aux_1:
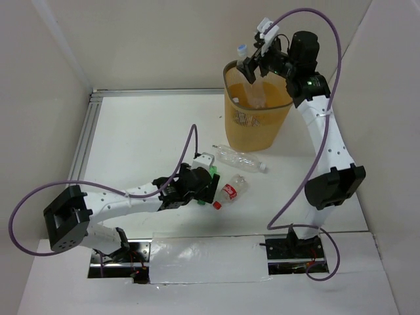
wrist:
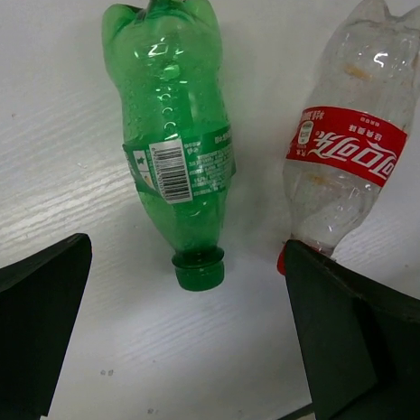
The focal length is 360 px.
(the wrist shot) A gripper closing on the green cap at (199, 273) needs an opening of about 2.9 cm.
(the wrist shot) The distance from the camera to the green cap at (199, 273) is 20.7 cm.
